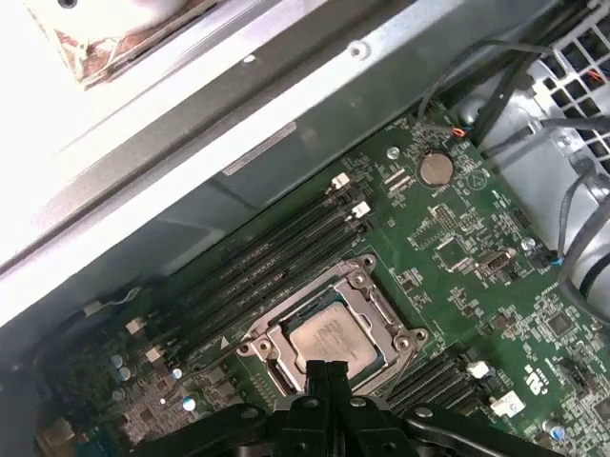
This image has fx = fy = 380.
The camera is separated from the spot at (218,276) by 0.235 metres.
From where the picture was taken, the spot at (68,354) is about 0.236 metres away.
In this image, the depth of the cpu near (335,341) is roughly 0.225 metres.
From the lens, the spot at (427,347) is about 0.233 metres away.
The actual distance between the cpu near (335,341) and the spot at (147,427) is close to 0.129 metres.
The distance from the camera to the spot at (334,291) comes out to 0.231 metres.
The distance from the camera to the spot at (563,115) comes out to 0.241 metres.
